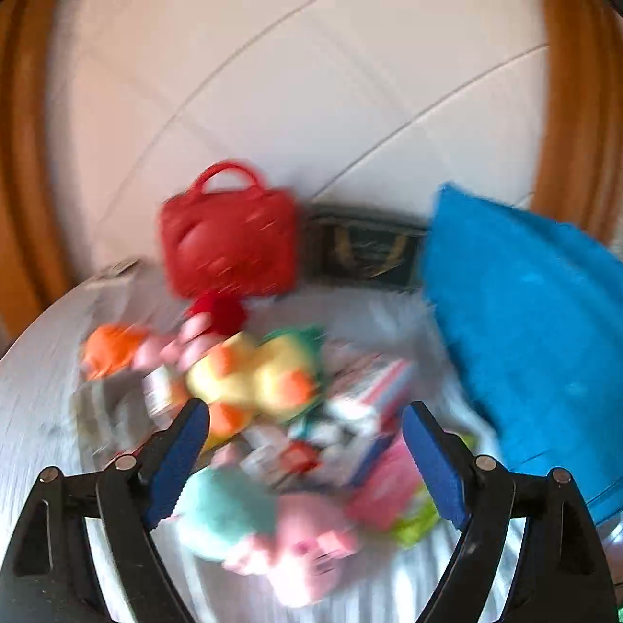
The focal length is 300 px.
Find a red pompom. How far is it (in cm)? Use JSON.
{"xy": [218, 311], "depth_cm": 48.1}
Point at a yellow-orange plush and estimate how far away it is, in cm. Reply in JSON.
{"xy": [257, 374], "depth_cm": 36.7}
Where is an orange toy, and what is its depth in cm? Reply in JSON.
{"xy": [113, 349], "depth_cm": 40.8}
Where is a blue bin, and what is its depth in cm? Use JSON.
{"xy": [544, 335], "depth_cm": 23.4}
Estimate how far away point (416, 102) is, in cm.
54.9
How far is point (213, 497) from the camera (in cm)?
24.9
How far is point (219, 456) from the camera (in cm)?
31.1
